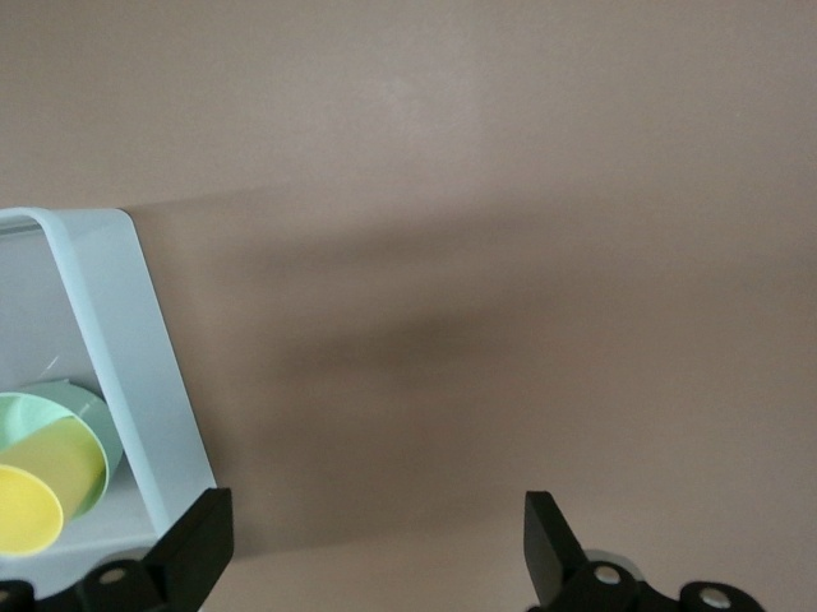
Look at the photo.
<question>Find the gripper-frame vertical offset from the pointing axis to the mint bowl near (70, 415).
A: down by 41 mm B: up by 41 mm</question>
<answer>A</answer>
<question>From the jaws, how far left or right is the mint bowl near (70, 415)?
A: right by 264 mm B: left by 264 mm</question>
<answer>B</answer>
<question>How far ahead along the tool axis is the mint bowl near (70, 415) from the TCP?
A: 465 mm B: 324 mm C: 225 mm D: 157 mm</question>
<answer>C</answer>
